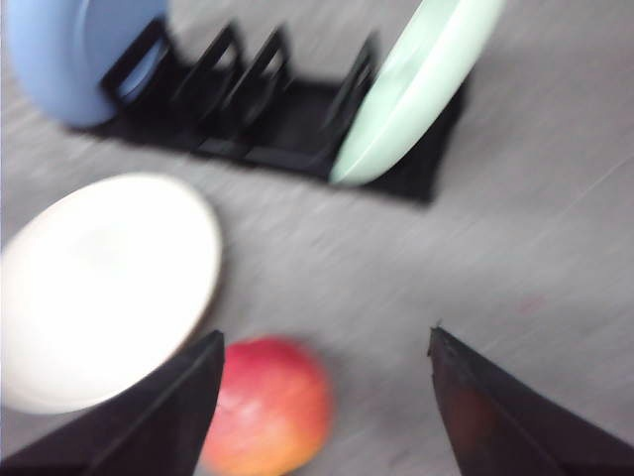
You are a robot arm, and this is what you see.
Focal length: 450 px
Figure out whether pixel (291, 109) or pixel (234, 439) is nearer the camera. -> pixel (234, 439)
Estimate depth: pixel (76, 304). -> around 0.369 meters
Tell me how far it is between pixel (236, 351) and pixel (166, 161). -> around 0.254 meters
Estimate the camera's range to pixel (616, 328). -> around 0.280 meters
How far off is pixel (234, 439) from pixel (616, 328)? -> around 0.237 meters
